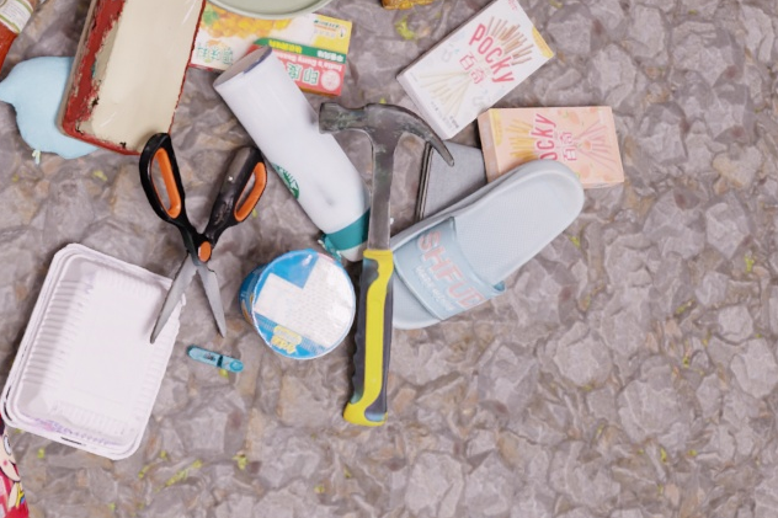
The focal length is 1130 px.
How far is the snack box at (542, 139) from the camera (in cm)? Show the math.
Edge pixels: (481, 149), (619, 146)
Real size parallel to the image plane ≈ 14.4 cm
Size in the image = √((619 − 481)² + (149 − 146)²) = 138 px
Distance from the camera = focal length × real size ÷ size in the image = 1130 × 14.4 ÷ 138 = 117.9 cm
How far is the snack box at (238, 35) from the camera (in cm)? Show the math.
Edge pixels: (198, 28), (347, 61)
Real size parallel to the image plane ≈ 15.2 cm
Size in the image = √((347 − 198)² + (61 − 28)²) = 153 px
Distance from the camera = focal length × real size ÷ size in the image = 1130 × 15.2 ÷ 153 = 112.3 cm
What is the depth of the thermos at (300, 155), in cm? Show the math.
Edge pixels: (236, 61), (364, 242)
Real size parallel to the image plane ≈ 21.5 cm
Size in the image = √((364 − 236)² + (242 − 61)²) = 222 px
Distance from the camera = focal length × real size ÷ size in the image = 1130 × 21.5 ÷ 222 = 109.4 cm
